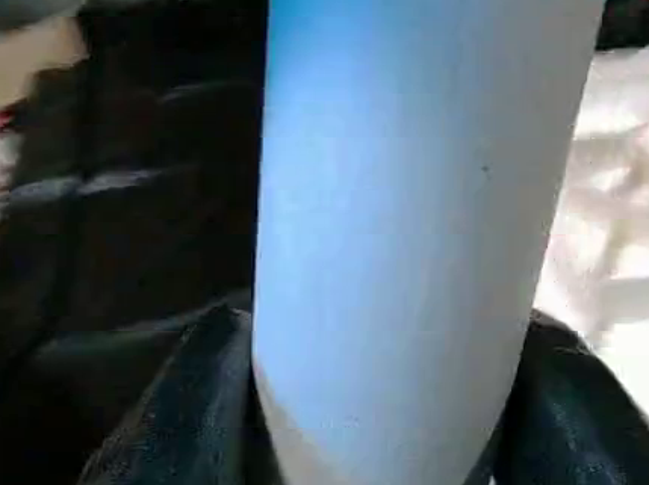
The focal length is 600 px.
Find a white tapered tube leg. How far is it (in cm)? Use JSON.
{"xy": [433, 41], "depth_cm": 6.0}
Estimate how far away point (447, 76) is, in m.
0.062
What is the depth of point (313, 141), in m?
0.068
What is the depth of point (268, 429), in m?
0.084
